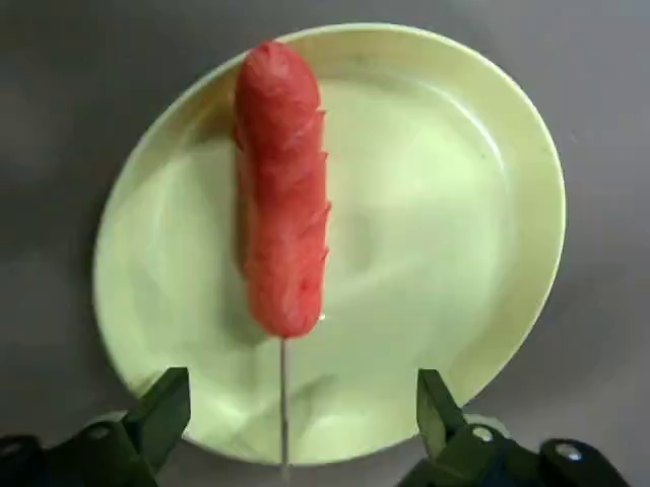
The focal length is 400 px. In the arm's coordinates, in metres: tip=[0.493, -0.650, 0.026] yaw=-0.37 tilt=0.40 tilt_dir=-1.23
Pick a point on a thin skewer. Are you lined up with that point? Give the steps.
Thin skewer: at (285, 405)
Where the gripper would land: (296, 344)
Gap right in the image: about -0.007 m
Gap up in the image: about -0.029 m
Image right, in the arm's axes = (cos(yaw), sin(yaw)) = (cos(-0.37), sin(-0.37)) = (0.932, -0.362)
Image up, in the arm's axes = (-sin(yaw), cos(yaw)) = (0.362, 0.932)
Move = gap right * image right + gap up * image up = -0.007 * (0.932, -0.362) + (-0.029) * (0.362, 0.932) = (-0.017, -0.024) m
Goal = tip + move = (0.493, -0.650) + (-0.017, -0.024) = (0.476, -0.674) m
Distance to move = sqrt((-0.017)^2 + (-0.024)^2) = 0.029 m
Lined up (within 0.02 m)? 0.029 >= 0.02, so no
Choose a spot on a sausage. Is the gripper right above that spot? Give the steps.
Sausage: at (281, 193)
Where the gripper would land: (296, 344)
Gap right in the image: about -0.005 m
Gap up in the image: about 0.074 m
Image right, in the arm's axes = (cos(yaw), sin(yaw)) = (cos(-0.37), sin(-0.37)) = (0.932, -0.362)
Image up, in the arm's axes = (-sin(yaw), cos(yaw)) = (0.362, 0.932)
Move = gap right * image right + gap up * image up = -0.005 * (0.932, -0.362) + 0.074 * (0.362, 0.932) = (0.022, 0.071) m
Goal = tip + move = (0.493, -0.650) + (0.022, 0.071) = (0.515, -0.579) m
Distance to move = sqrt(0.022^2 + 0.071^2) = 0.074 m
Lined up (within 0.02 m)? 0.074 >= 0.02, so no
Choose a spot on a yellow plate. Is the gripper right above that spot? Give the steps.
Yellow plate: at (427, 254)
Where the gripper would land: (296, 344)
Gap right in the image: about 0.060 m
Gap up in the image: about 0.035 m
Image right, in the arm's axes = (cos(yaw), sin(yaw)) = (cos(-0.37), sin(-0.37)) = (0.932, -0.362)
Image up, in the arm's axes = (-sin(yaw), cos(yaw)) = (0.362, 0.932)
Move = gap right * image right + gap up * image up = 0.060 * (0.932, -0.362) + 0.035 * (0.362, 0.932) = (0.069, 0.011) m
Goal = tip + move = (0.493, -0.650) + (0.069, 0.011) = (0.562, -0.639) m
Distance to move = sqrt(0.069^2 + 0.011^2) = 0.070 m
Lined up (within 0.02 m)? 0.070 >= 0.02, so no
